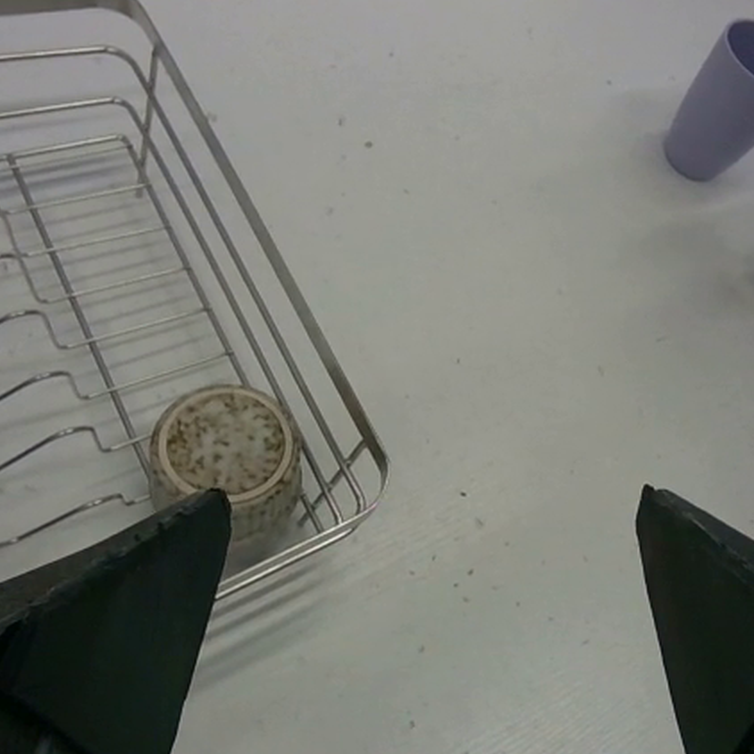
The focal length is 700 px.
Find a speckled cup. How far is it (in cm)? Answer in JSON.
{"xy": [226, 438], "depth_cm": 31.4}
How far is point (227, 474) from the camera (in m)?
0.307
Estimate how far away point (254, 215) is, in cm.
31.6
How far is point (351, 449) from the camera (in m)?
0.398
